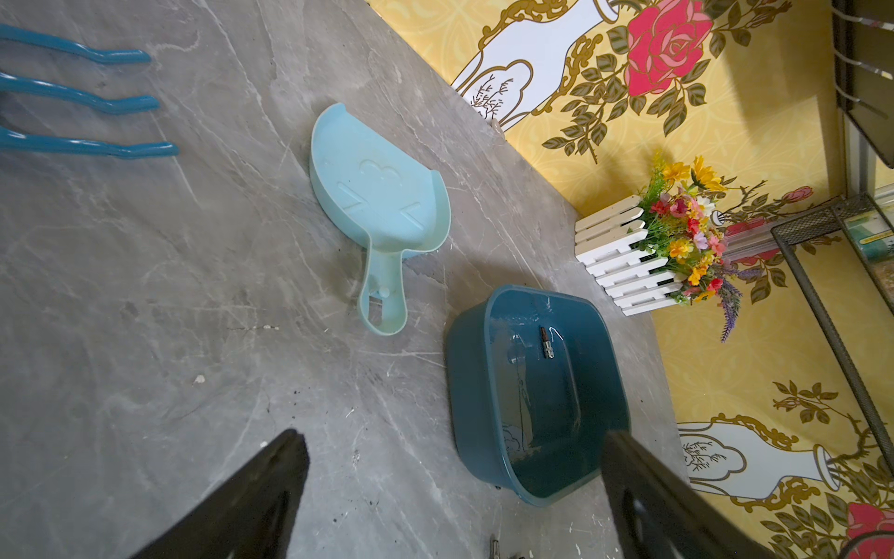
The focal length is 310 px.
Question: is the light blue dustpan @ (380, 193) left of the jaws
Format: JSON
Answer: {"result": true}

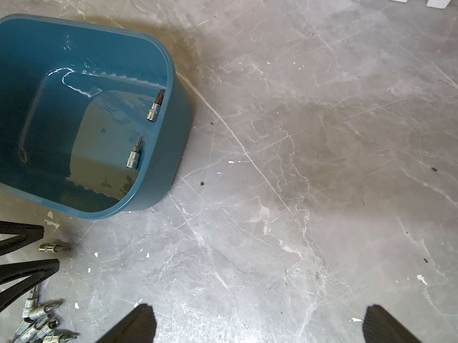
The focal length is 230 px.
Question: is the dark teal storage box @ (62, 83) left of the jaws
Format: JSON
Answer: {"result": true}

